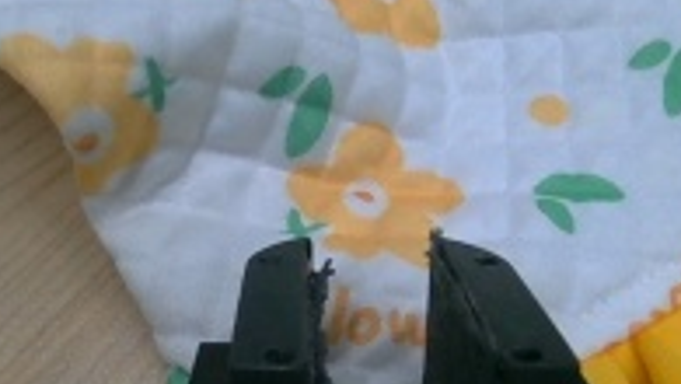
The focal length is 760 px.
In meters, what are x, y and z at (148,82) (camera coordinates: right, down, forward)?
(-0.024, -0.013, 0.094)

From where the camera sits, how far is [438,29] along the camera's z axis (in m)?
0.131

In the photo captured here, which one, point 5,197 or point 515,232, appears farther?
point 5,197

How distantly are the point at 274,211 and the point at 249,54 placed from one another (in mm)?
21

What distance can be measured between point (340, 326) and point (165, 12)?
4.5 cm

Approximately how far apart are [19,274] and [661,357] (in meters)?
0.098

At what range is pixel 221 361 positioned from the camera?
0.079 meters

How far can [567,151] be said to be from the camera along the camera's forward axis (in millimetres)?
119

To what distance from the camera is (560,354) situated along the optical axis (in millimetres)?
73

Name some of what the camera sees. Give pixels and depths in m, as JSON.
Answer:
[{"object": "white cloth", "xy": [462, 54], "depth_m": 0.129}]

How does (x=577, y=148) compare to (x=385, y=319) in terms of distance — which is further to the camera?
(x=577, y=148)

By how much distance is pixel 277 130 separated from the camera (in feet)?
0.346

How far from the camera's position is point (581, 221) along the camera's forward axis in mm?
110

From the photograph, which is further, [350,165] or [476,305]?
[350,165]

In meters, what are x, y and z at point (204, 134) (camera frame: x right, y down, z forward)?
(-0.018, -0.008, 0.101)

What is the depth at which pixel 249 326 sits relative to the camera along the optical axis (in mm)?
77

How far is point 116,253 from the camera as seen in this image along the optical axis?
9.9 cm
